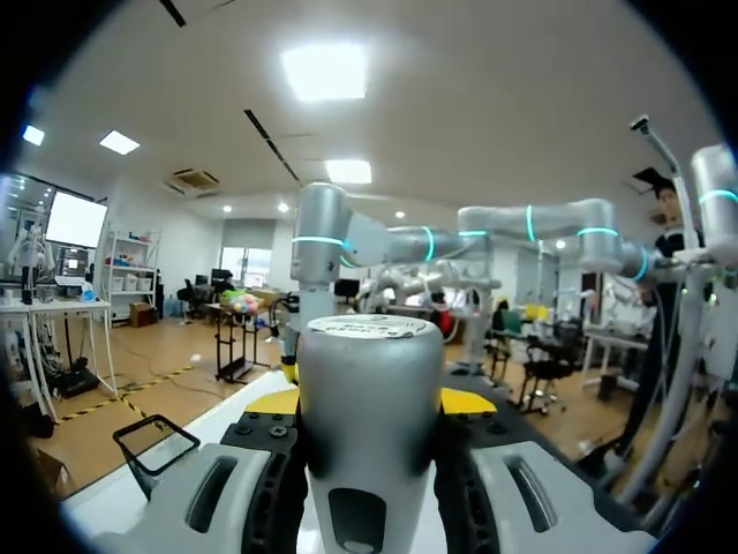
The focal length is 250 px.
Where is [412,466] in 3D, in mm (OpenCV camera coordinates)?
(13, 64, 68)

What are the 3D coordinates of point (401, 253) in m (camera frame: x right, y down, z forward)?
(0.066, -0.078, 0.592)

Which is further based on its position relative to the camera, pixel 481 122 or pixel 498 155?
pixel 498 155

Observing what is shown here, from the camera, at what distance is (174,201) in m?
3.536

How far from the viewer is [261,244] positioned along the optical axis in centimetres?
475.6

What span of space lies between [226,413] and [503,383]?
2396 millimetres

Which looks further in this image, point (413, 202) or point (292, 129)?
point (413, 202)

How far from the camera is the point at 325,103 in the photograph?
1.728 m

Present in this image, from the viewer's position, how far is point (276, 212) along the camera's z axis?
4.626 metres

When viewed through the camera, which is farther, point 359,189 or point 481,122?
point 359,189

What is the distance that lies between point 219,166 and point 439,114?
3.015 m

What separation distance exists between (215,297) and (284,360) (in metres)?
4.563

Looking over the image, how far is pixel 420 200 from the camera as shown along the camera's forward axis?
3.923 metres

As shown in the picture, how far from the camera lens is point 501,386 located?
195.3 centimetres

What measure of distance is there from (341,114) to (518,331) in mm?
2741

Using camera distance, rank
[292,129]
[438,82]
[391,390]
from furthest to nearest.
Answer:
[292,129], [438,82], [391,390]

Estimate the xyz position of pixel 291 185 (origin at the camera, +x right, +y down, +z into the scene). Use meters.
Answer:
(-1.379, -1.650, 3.628)

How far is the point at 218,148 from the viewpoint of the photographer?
223.5cm

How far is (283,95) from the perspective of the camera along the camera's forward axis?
5.078 feet

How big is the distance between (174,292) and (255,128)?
3.979 metres

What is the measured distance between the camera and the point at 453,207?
4.037 m

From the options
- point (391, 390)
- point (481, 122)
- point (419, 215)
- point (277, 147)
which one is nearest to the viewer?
point (391, 390)

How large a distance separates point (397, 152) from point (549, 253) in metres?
3.847
